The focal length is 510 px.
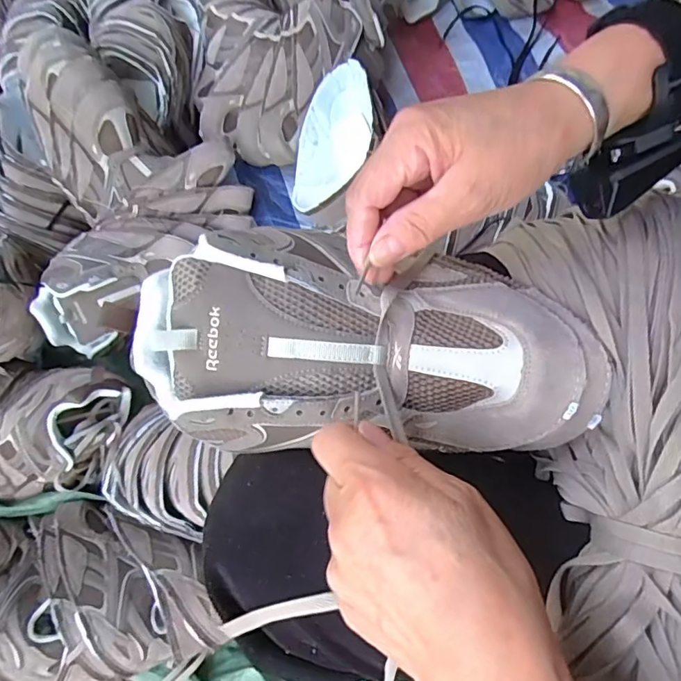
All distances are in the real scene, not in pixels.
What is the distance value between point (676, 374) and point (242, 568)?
0.24 m

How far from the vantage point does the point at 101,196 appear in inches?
29.87

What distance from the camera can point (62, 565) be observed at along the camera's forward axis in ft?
2.10

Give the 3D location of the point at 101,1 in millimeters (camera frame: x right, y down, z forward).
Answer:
(-390, -554, 841)

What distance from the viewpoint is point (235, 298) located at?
273 millimetres

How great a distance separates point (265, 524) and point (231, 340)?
0.10m

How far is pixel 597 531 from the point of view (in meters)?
0.25

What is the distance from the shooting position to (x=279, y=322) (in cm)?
27.2

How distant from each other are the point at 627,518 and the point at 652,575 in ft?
0.08

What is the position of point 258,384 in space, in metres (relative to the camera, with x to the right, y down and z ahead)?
(-0.044, 0.024, 0.277)

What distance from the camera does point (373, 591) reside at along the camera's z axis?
0.20 meters

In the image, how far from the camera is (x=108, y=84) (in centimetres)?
70.0

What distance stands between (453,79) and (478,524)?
0.96 m

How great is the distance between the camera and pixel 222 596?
0.29m

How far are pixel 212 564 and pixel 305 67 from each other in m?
0.76

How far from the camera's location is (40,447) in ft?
2.13

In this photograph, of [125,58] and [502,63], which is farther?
[502,63]

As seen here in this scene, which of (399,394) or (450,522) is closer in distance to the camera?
(450,522)

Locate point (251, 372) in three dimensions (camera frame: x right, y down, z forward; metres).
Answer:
(-0.047, 0.017, 0.275)

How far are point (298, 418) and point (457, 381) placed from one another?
88mm

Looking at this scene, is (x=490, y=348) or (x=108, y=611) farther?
(x=108, y=611)

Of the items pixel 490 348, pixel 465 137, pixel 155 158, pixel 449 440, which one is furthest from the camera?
pixel 155 158

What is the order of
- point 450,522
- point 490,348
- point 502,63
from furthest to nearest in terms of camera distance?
point 502,63
point 490,348
point 450,522
